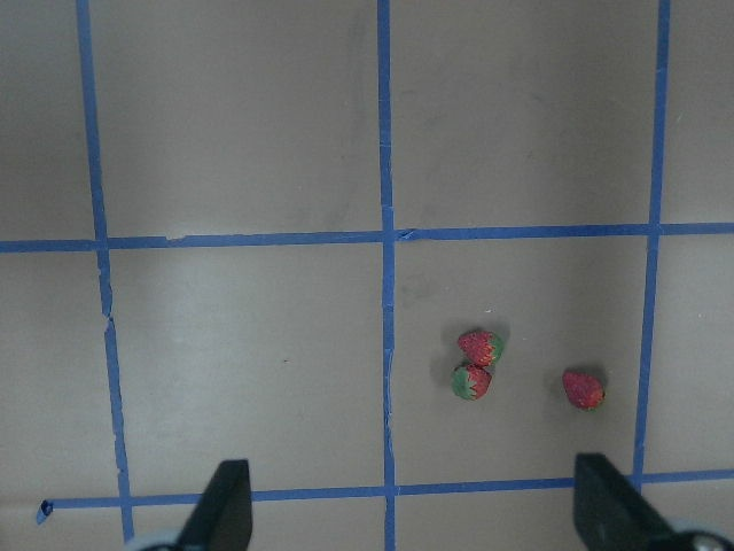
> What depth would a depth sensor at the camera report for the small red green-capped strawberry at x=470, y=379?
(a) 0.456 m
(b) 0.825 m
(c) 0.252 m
(a)
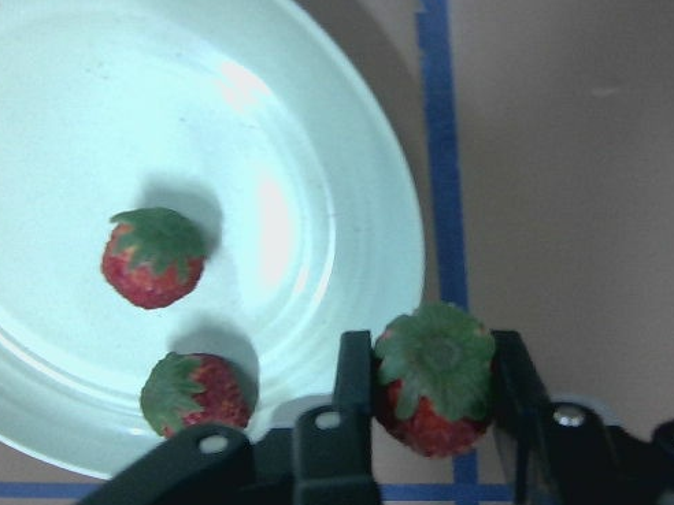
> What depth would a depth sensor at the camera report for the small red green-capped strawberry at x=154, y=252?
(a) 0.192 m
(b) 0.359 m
(a)
